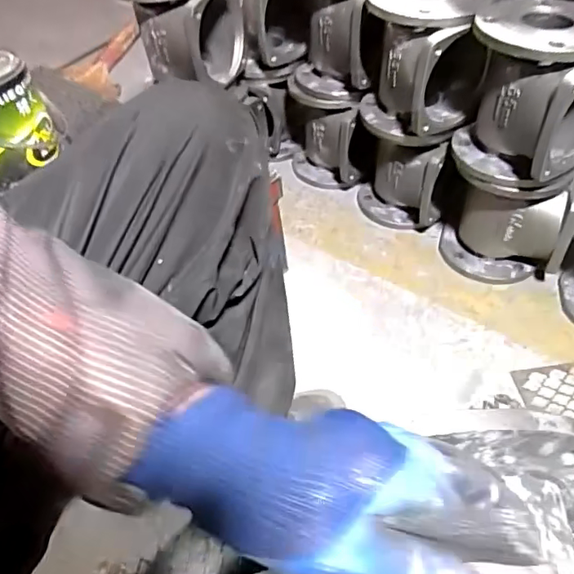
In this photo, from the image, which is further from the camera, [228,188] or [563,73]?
[563,73]

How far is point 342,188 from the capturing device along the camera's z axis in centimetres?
106.1

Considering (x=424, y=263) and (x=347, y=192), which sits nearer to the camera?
(x=424, y=263)

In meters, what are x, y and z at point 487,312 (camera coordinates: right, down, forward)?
(0.325, 0.041, 0.804)

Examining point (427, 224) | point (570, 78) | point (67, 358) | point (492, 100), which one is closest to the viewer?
point (67, 358)

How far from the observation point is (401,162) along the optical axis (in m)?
0.88

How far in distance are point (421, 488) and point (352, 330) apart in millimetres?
621

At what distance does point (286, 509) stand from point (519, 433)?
0.20 meters

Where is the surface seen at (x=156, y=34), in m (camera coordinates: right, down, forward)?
(-0.217, -0.422, 0.858)

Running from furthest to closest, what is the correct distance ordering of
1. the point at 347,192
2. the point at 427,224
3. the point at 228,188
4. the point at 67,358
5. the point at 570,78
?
the point at 347,192 > the point at 427,224 > the point at 570,78 > the point at 228,188 > the point at 67,358

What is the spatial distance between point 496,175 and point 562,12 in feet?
0.72

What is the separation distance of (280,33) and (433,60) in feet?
1.50

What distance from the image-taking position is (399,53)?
0.73m

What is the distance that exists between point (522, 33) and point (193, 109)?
0.45 m

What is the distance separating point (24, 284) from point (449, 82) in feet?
2.44

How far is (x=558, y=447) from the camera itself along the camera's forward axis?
344mm

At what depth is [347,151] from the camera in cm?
100.6

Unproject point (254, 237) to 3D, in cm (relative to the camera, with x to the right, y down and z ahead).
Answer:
(-2.6, -4.1, 41.3)

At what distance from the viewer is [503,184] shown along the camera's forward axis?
2.349ft

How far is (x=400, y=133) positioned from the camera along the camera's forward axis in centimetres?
81.8

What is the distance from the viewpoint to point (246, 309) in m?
0.45

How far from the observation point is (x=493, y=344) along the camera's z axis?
0.77m

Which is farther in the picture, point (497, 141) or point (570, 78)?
point (497, 141)
